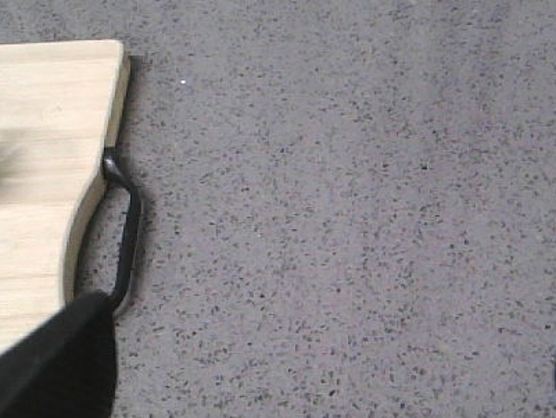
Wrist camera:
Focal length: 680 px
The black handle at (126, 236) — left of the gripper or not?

Yes

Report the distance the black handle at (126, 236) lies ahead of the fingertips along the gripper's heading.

190 mm

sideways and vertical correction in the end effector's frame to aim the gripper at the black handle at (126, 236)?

101 mm to the left, 79 mm down

